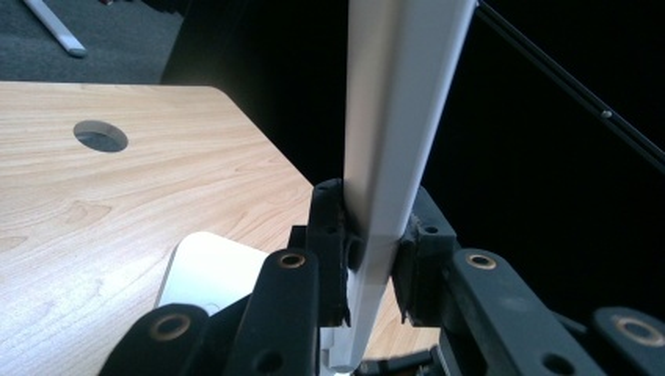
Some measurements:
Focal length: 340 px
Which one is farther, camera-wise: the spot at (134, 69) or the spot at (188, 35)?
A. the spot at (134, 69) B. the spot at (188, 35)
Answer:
A.
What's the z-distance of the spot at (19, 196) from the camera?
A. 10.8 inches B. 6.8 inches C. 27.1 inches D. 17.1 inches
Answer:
A.
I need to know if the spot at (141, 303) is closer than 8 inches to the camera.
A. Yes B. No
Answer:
B.
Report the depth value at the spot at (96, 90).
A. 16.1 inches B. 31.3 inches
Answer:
A.
